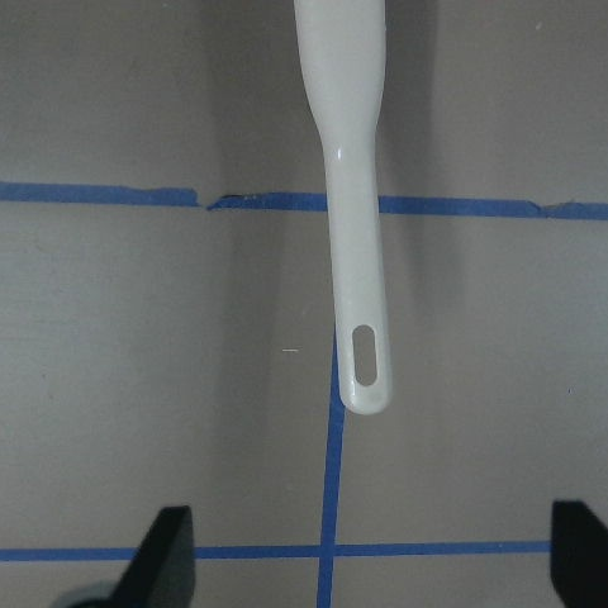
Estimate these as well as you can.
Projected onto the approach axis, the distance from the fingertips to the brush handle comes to 3.9 inches.
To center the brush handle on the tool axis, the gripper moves 0.2 inches to the left and 6.4 inches up.
